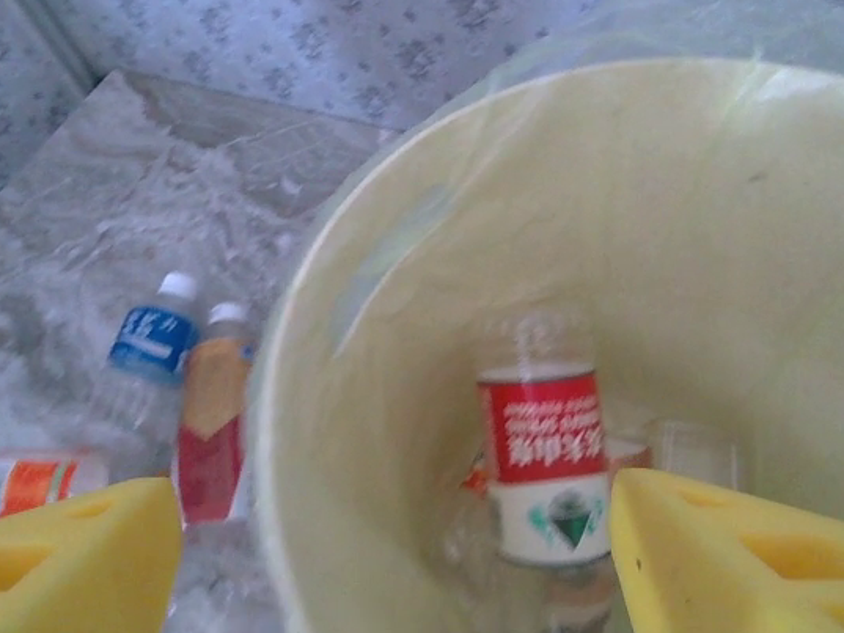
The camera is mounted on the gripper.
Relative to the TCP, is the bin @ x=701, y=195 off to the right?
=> Yes.
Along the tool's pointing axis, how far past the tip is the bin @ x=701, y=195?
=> 20.8 cm.
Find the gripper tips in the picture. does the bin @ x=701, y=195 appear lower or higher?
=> Higher.
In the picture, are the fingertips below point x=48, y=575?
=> No.
